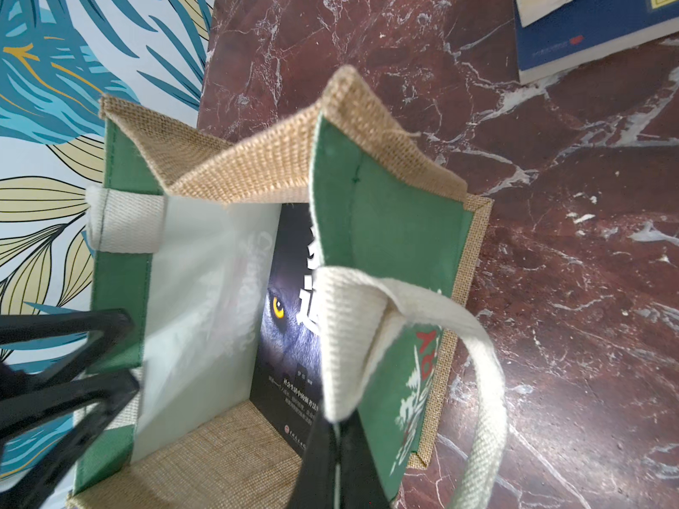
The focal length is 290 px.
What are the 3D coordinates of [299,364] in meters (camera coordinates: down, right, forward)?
(0.089, -0.035, 0.252)

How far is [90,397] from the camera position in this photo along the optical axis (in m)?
0.132

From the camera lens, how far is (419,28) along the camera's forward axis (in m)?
0.303

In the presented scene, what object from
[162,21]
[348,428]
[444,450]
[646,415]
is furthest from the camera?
[162,21]

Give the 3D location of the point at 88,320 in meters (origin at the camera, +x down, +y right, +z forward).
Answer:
(0.036, -0.146, 0.165)

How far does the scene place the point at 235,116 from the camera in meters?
0.485

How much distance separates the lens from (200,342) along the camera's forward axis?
24.2 centimetres

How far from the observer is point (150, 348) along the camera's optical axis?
0.210 metres

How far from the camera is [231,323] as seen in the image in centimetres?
26.5

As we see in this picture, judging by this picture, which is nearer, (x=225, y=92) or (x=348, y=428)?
(x=348, y=428)

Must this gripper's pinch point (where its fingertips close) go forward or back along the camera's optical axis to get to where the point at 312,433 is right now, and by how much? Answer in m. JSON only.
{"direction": "back", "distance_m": 0.017}

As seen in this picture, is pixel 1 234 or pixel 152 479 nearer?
pixel 152 479

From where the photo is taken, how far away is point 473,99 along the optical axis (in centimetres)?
27.3

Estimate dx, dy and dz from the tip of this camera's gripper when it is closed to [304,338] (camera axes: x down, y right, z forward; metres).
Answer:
(0.018, -0.029, 0.154)

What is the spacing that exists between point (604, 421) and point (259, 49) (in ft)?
1.905

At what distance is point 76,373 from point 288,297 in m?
0.149

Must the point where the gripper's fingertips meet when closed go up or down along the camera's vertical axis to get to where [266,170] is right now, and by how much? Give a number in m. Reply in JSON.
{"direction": "up", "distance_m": 0.080}

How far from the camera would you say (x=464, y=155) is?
27.7 centimetres

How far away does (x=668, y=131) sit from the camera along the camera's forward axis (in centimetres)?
20.2

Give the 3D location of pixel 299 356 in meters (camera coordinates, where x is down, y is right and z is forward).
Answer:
(0.084, -0.036, 0.253)

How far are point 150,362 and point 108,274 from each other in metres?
0.070

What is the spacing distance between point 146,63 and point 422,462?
28.73 inches

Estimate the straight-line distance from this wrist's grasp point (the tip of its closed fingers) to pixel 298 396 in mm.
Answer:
172

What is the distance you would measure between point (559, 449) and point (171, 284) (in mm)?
327

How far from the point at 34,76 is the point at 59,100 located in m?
0.036

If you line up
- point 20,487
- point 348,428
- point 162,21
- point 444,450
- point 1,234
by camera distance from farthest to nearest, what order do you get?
point 162,21, point 1,234, point 444,450, point 20,487, point 348,428
